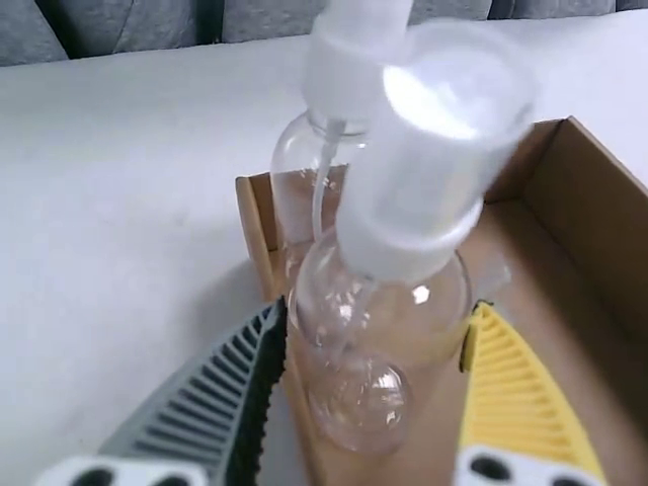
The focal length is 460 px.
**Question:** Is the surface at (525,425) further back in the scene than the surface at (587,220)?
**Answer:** no

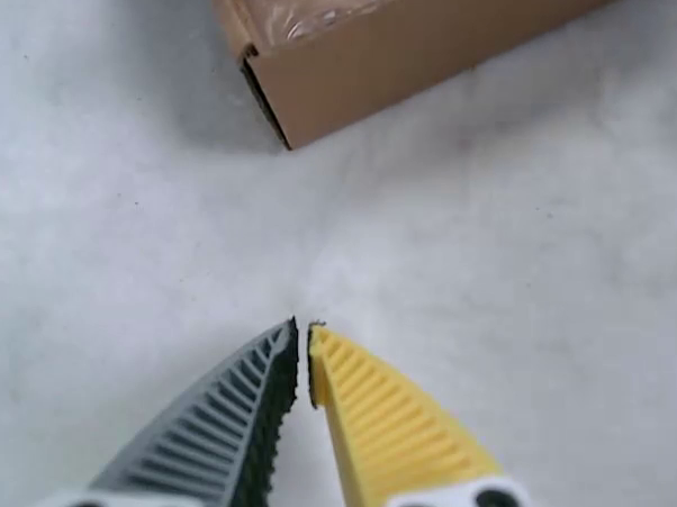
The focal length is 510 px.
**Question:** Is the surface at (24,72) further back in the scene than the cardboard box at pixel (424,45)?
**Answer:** yes

